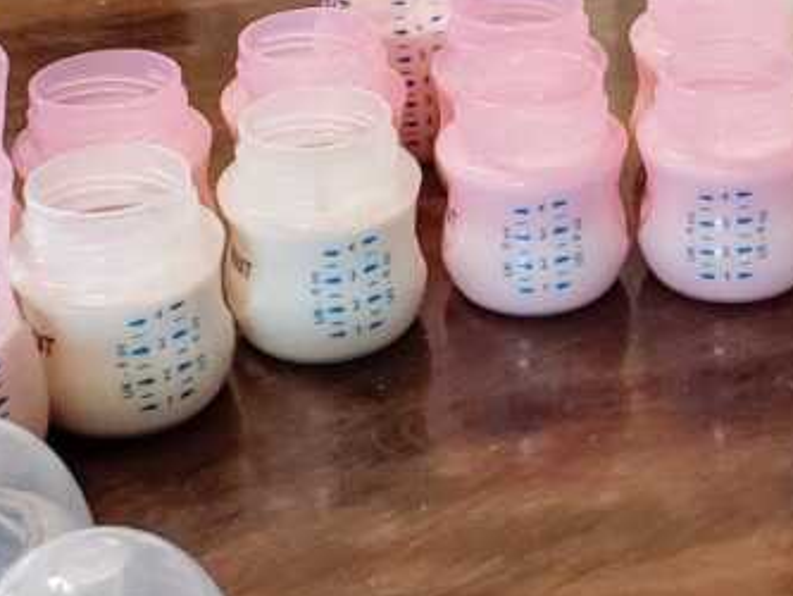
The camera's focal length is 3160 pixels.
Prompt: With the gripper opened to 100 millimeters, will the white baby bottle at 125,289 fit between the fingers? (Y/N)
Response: Y.

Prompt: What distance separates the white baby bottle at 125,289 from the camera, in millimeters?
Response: 1011 millimeters, roughly.

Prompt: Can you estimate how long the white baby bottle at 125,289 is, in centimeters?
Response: Around 9.4 centimeters, longest side.

